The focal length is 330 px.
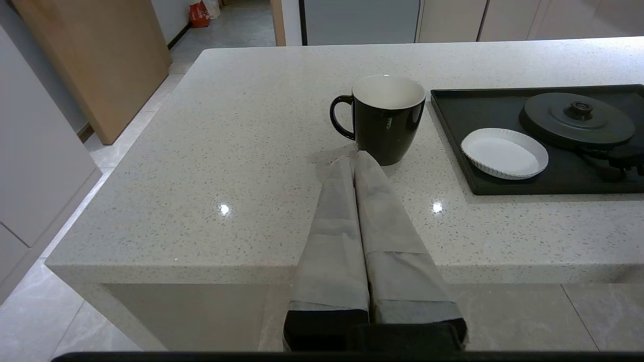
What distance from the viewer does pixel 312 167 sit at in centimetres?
45.8

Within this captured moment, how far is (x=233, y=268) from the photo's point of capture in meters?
0.349

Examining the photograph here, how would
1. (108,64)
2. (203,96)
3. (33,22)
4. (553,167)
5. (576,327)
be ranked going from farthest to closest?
(108,64) > (33,22) > (576,327) > (203,96) > (553,167)

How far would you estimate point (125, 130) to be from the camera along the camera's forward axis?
2.209 m

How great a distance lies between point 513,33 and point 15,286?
277.5 cm

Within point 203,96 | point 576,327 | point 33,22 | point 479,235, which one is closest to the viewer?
point 479,235

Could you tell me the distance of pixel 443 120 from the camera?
1.699 ft

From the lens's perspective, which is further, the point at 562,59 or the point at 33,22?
the point at 33,22

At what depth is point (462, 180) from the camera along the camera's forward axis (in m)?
0.436

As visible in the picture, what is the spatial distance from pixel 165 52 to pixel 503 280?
328.5 centimetres

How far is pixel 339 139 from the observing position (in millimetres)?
509

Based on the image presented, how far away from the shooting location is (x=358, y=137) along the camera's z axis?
17.03 inches

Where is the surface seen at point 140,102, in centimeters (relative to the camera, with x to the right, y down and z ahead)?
(-139.1, -61.6, 242.7)

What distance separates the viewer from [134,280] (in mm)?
367

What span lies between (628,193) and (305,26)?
6.230 ft

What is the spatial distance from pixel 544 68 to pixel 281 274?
67.0cm

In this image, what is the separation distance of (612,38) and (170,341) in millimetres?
1095

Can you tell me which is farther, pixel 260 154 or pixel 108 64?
pixel 108 64

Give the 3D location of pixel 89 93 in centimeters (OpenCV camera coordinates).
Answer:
(-137.8, -53.5, 188.1)

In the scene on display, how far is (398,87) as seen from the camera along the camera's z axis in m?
0.445

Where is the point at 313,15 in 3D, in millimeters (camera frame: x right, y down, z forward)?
(-76, -995, 1919)

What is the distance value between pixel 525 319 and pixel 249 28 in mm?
3829

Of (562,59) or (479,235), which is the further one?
(562,59)
